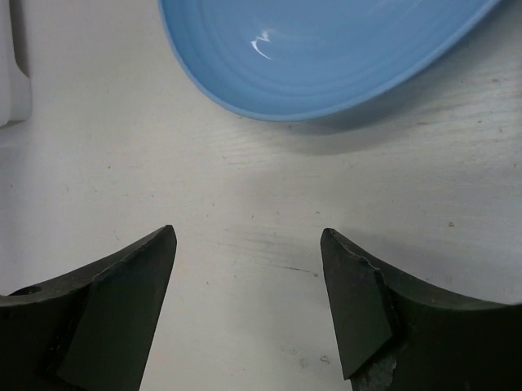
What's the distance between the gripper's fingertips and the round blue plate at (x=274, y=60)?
about 9.4 cm

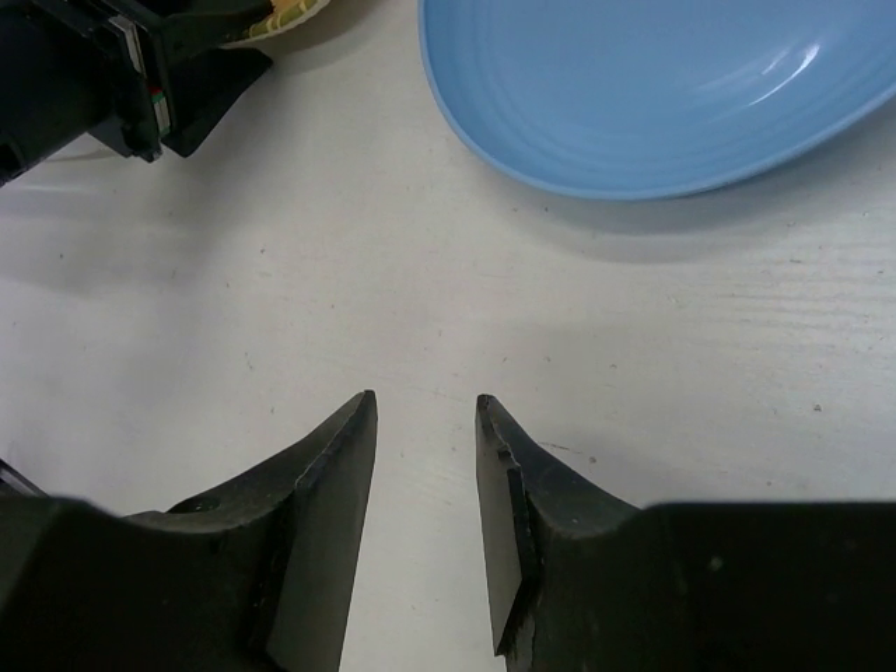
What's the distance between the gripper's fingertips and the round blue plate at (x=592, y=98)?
about 13.5 cm

